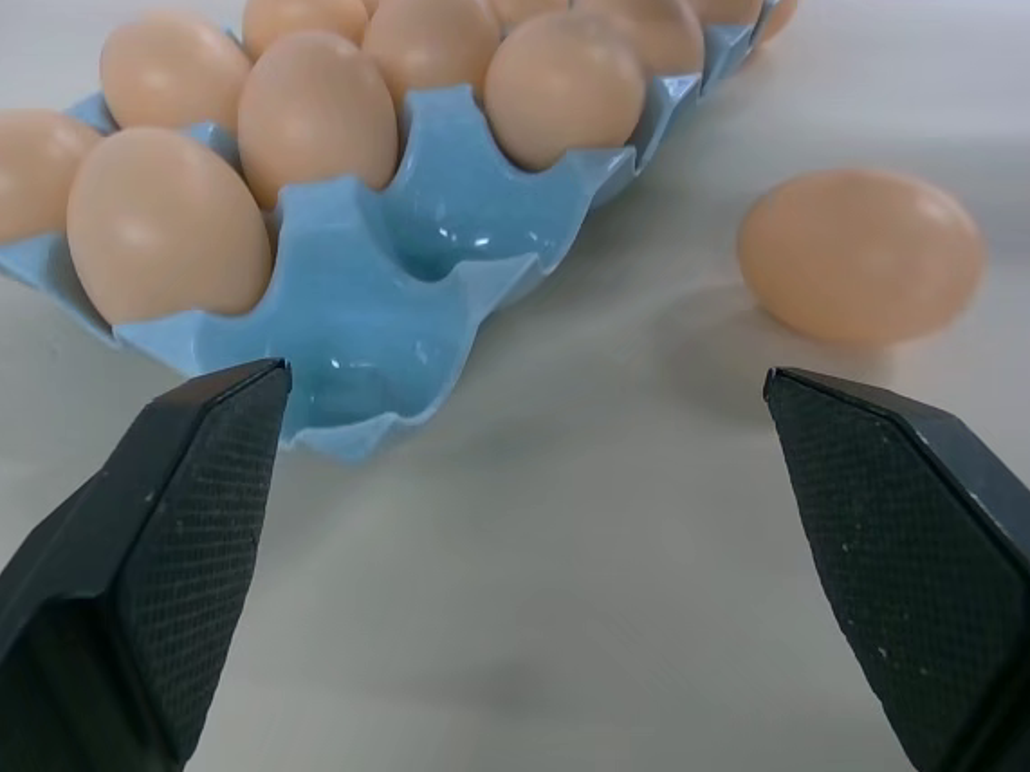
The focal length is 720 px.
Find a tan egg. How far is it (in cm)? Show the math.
Position in the image: (165, 222)
Edges: (67, 230), (259, 215)
Size in pixels = sqrt((259 - 67)**2 + (230 - 215)**2) = 193 px
True size ~ 4.1 cm
Depth = focal length * true size / size in pixels = 720 * 4.1 / 193 = 15.3 cm
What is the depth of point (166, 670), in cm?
6.3
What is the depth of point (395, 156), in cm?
18.6
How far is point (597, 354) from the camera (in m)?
0.180
